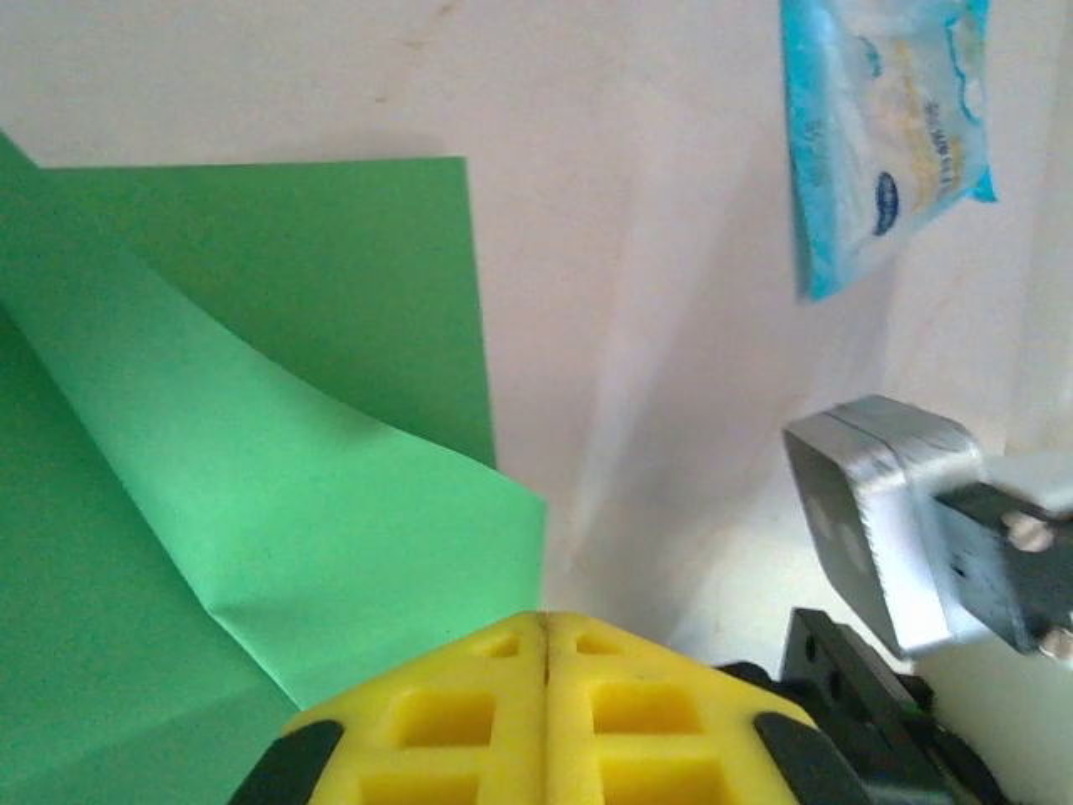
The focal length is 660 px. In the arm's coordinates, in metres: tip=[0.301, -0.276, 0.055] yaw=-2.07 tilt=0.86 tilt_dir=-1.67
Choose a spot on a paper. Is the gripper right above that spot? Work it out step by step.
Paper: pixel (344, 544)
Where the gripper would land: (398, 577)
Gap right in the picture ~ -0.010 m
Gap up in the picture ~ 0.008 m
Picture right, in the arm's axes = (cos(yaw), sin(yaw)) = (cos(-2.07), sin(-2.07)) = (-0.479, -0.878)
Picture up, in the arm's axes = (-sin(yaw), cos(yaw)) = (0.878, -0.479)
Move = gap right * picture right + gap up * picture up = -0.010 * (-0.479, -0.878) + 0.008 * (0.878, -0.479) = (0.012, 0.005) m
Target = tip + move = (0.301, -0.276) + (0.012, 0.005) = (0.313, -0.271) m
Distance to move = sqrt(0.012**2 + 0.005**2) = 0.013 m
Lined up (within 0.02 m)? 0.013 < 0.02, so yes
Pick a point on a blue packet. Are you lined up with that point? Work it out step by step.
Blue packet: pixel (884, 74)
Where the gripper would land: (398, 577)
Gap right in the picture ~ 0.200 m
Gap up in the picture ~ 0.126 m
Picture right, in the arm's axes = (cos(yaw), sin(yaw)) = (cos(-2.07), sin(-2.07)) = (-0.479, -0.878)
Picture up, in the arm's axes = (-sin(yaw), cos(yaw)) = (0.878, -0.479)
Move = gap right * picture right + gap up * picture up = 0.200 * (-0.479, -0.878) + 0.126 * (0.878, -0.479) = (0.015, -0.236) m
Target = tip + move = (0.301, -0.276) + (0.015, -0.236) = (0.316, -0.512) m
Distance to move = sqrt(0.015**2 + (-0.236)**2) = 0.236 m
Lined up (within 0.02 m)? 0.236 >= 0.02, so no
